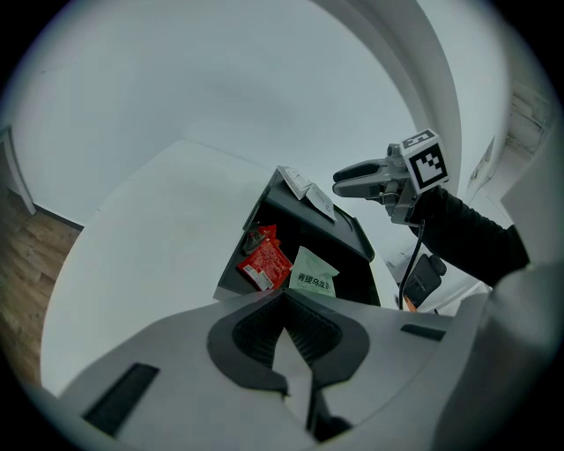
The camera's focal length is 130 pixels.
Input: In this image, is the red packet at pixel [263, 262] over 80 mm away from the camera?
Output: yes
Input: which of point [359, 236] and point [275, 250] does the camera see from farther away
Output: point [359, 236]
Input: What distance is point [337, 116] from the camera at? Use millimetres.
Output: roughly 358 mm
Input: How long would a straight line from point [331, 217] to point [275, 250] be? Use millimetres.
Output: roughly 138 mm
